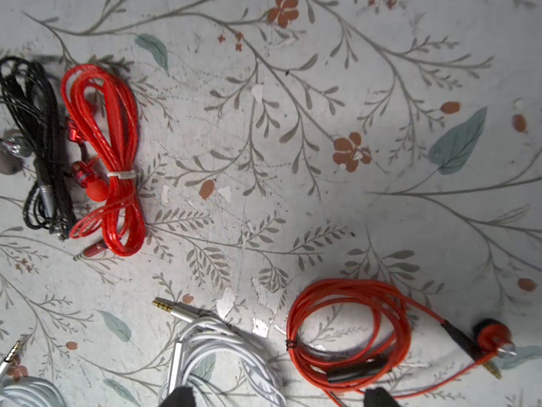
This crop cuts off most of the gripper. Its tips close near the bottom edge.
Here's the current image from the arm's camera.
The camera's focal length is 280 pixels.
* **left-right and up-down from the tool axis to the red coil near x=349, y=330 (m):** 0.036 right / 0.022 down
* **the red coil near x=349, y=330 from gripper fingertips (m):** 0.069
